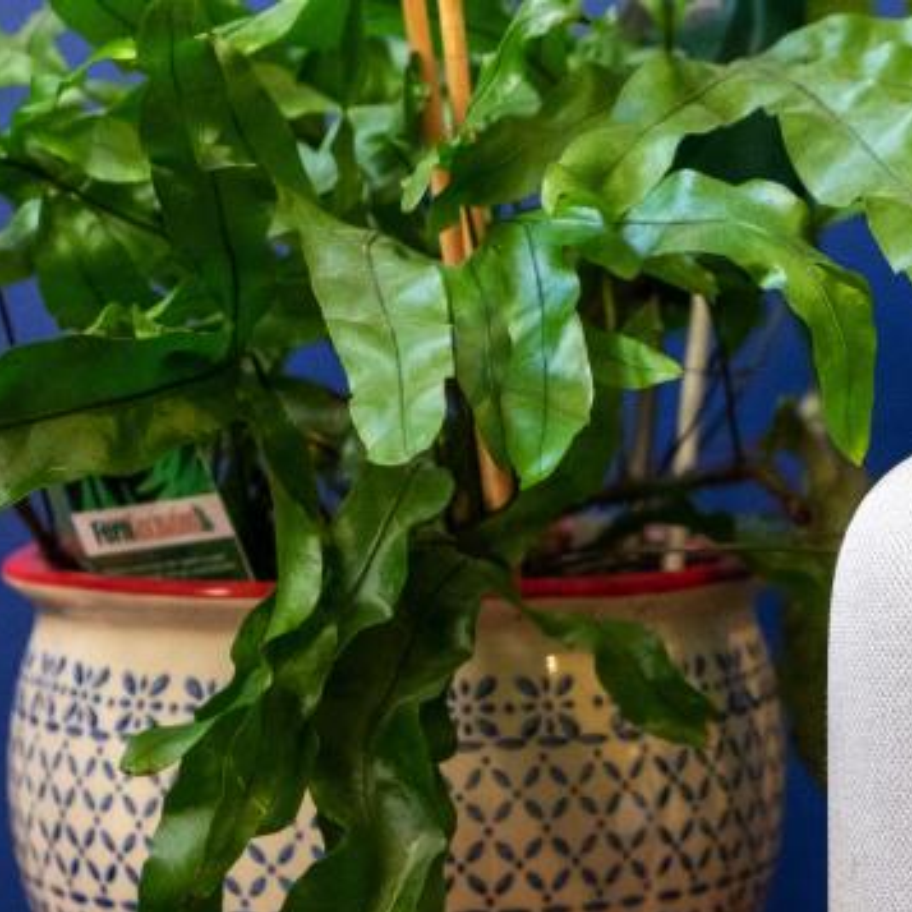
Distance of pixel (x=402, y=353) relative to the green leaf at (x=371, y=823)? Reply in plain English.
~100 mm
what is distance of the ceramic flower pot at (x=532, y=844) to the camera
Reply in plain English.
It's roughly 854 mm from the lens.
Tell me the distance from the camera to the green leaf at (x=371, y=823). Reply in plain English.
That's 791 mm.
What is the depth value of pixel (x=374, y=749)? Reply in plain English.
Approximately 795 mm.
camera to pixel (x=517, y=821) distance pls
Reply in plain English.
Roughly 853 mm.
